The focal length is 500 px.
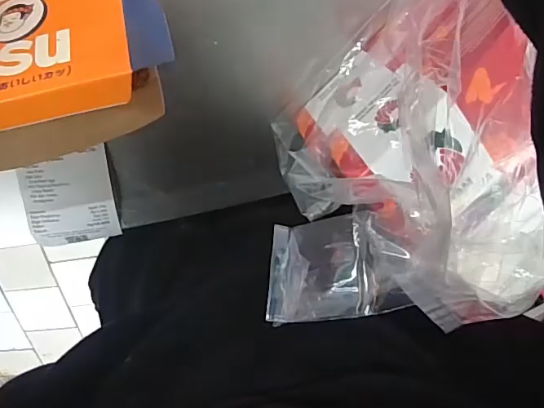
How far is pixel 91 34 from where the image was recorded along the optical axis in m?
0.212

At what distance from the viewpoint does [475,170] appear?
322 mm

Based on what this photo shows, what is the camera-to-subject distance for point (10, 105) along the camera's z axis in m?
0.197

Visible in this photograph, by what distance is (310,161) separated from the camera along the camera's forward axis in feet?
1.110

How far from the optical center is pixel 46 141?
0.322 metres

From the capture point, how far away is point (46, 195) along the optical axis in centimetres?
38.9

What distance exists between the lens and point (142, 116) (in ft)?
1.097

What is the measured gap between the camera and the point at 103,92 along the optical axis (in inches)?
7.98

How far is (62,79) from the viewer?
20.1 centimetres
